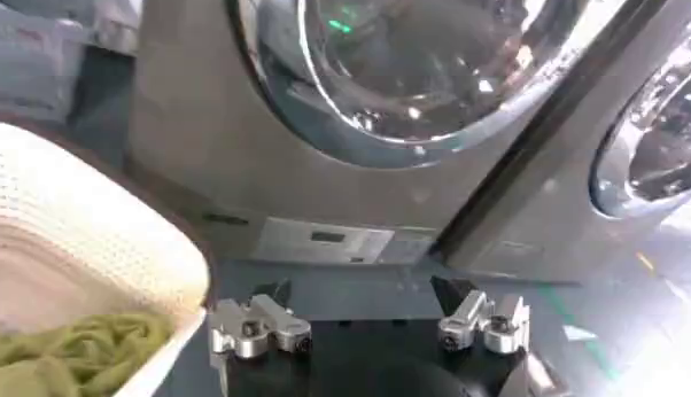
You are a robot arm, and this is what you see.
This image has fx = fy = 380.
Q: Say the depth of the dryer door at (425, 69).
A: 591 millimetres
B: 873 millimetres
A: A: 591 millimetres
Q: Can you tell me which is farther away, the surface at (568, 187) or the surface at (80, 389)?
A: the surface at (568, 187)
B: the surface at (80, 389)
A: A: the surface at (568, 187)
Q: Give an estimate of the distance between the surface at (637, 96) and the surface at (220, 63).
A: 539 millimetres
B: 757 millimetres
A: B: 757 millimetres
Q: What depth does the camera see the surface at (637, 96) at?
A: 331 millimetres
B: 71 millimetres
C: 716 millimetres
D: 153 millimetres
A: C: 716 millimetres
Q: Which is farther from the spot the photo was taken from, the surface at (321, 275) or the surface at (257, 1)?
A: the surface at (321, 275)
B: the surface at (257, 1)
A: A: the surface at (321, 275)
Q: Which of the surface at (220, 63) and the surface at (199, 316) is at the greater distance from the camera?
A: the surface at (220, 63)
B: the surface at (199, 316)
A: A: the surface at (220, 63)
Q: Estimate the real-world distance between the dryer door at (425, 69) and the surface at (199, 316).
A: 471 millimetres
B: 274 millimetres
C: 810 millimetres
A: A: 471 millimetres
